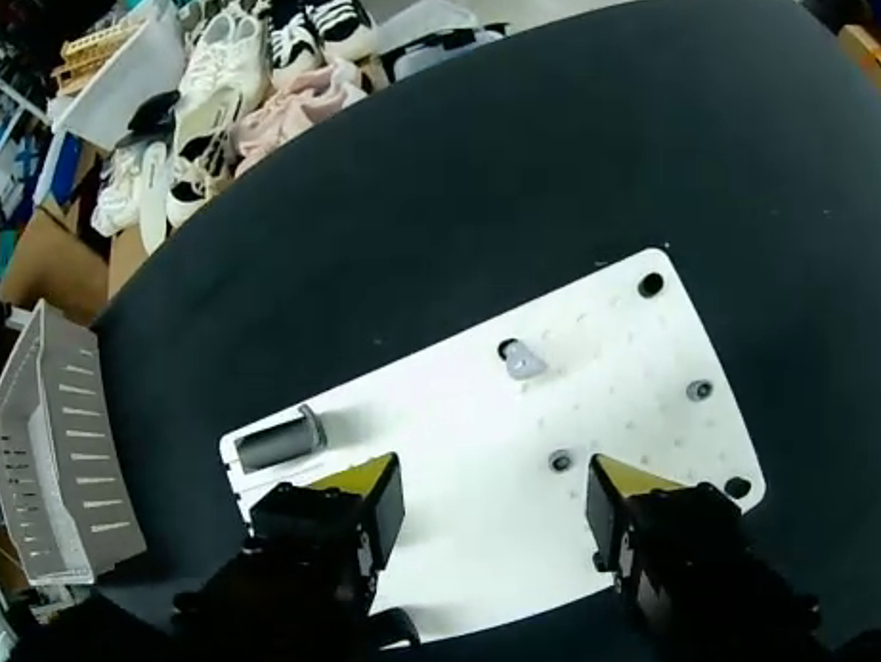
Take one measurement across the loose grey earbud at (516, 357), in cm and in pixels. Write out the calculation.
Real size: about 2.1 cm
Opposite edges: (502, 342), (535, 376)
Size in pixels = sqrt((535 - 502)^2 + (376 - 342)^2) = 47 px
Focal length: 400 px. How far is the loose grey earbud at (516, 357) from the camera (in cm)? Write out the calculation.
Depth = focal length * real size / size in pixels = 400 * 2.1 / 47 = 17.9 cm
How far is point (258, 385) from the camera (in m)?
0.223
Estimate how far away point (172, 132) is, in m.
0.540
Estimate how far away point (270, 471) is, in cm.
20.3
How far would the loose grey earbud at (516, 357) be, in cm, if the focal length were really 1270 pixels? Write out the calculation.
Depth = focal length * real size / size in pixels = 1270 * 2.1 / 47 = 56.7 cm
